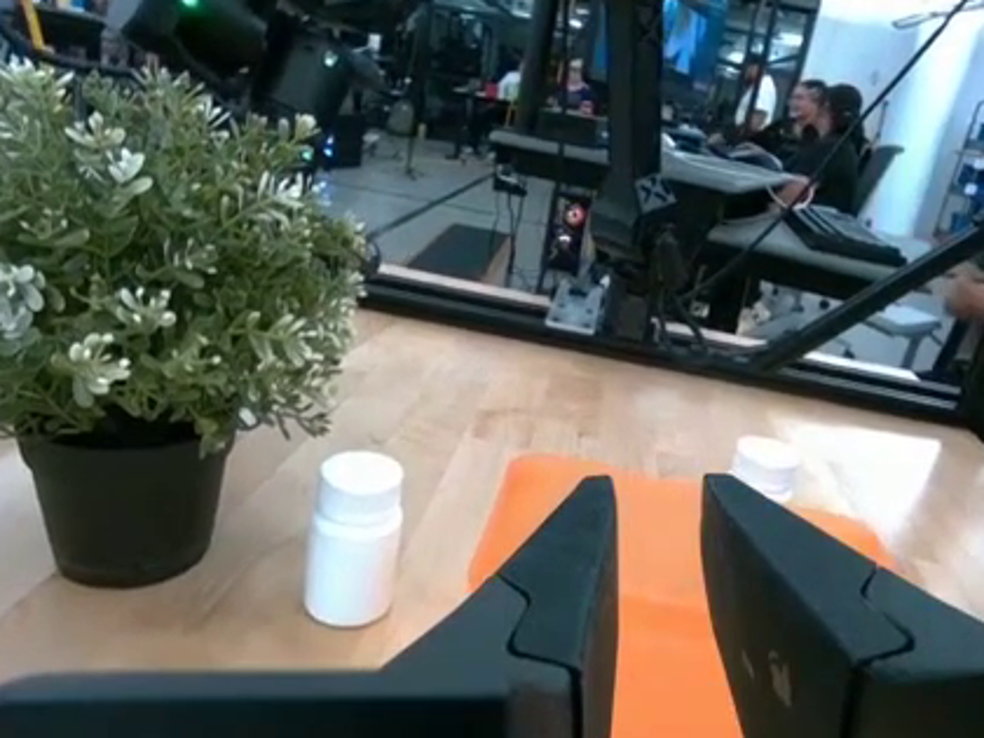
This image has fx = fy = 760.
[request] Tell the distance of the fingers tips to the bottle at pixel (359, 518).
A. 60 millimeters
B. 118 millimeters
C. 233 millimeters
D. 462 millimeters
[reply] C. 233 millimeters
[request] How far is it from the fingertips to the potted plant?
A. 220 millimeters
B. 125 millimeters
C. 71 millimeters
[reply] A. 220 millimeters
